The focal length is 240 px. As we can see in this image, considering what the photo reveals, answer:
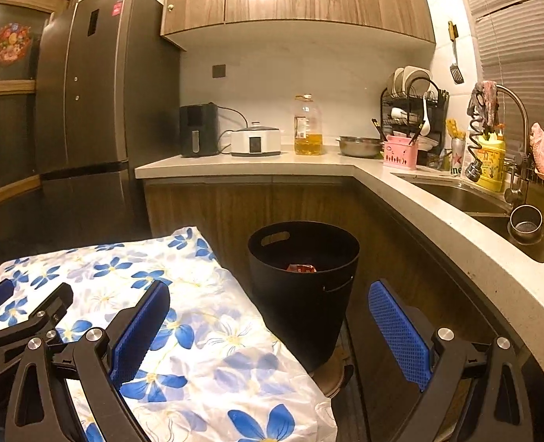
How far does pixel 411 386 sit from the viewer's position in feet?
1.239

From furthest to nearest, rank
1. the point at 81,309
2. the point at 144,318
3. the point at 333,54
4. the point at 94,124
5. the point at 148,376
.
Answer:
the point at 333,54 → the point at 94,124 → the point at 81,309 → the point at 148,376 → the point at 144,318

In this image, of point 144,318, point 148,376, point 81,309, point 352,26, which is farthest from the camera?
point 352,26

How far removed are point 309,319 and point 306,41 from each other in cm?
151.2

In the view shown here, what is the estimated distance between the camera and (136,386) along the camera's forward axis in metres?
0.233

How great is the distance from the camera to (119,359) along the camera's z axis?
0.199 ft

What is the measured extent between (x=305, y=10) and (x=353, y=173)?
87.9cm

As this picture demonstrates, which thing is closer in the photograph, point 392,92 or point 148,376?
point 148,376

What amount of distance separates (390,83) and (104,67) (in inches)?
57.40

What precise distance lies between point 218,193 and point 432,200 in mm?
827

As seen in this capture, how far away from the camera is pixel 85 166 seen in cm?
86.7

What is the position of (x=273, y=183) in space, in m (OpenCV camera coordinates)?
(0.005, -0.154, 1.004)

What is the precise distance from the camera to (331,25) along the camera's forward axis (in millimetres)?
926

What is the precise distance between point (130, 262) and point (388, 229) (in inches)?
27.46

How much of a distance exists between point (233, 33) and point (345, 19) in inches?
24.29

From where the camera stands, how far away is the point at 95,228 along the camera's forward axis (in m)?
0.982

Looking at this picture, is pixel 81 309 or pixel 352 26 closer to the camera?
pixel 81 309

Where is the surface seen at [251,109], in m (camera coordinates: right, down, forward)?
(-0.128, -0.695, 1.397)

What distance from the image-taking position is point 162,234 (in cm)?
112.5

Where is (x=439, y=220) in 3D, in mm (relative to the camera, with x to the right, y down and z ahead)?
(289, 1, 348)

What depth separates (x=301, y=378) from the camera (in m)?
0.267

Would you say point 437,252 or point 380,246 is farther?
point 380,246

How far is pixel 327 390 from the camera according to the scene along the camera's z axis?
0.509 metres
